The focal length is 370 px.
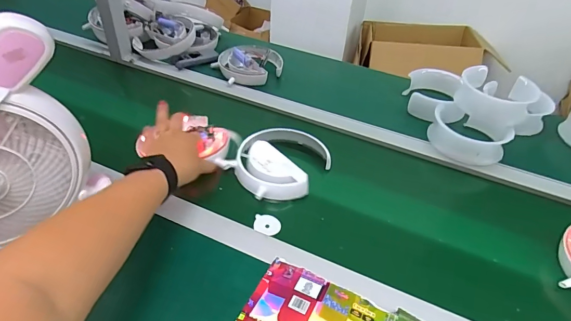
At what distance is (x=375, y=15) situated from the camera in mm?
2008

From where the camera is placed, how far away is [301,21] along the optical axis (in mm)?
1840

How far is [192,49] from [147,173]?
0.54m

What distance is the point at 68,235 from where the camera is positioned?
1.045 ft

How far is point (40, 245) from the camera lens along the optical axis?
29.7cm

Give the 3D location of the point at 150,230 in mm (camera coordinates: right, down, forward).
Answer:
(-185, 96, 507)

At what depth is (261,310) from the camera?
43.8 cm

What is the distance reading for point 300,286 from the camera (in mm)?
464

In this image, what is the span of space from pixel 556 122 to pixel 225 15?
1.73m

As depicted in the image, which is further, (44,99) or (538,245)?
(538,245)

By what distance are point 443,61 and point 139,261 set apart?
1536 mm

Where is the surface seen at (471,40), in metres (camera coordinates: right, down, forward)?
(0.922, -0.597, 1.831)

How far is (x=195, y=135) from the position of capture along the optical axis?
56.8 centimetres

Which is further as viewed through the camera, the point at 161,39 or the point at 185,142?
the point at 161,39

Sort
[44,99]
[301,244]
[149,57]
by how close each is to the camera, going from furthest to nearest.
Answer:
1. [149,57]
2. [301,244]
3. [44,99]

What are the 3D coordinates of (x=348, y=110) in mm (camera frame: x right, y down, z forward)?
(178, -141, 1051)

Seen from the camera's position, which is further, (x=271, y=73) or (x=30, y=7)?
(x=30, y=7)

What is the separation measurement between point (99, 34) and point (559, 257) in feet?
3.49

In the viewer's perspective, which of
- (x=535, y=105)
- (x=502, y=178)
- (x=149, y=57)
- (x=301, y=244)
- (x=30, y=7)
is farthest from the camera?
(x=30, y=7)

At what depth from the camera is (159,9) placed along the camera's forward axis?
3.053 feet

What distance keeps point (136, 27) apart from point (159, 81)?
0.445 ft

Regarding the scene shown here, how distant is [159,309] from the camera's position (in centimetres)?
44.6

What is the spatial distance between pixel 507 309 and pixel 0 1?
1535mm
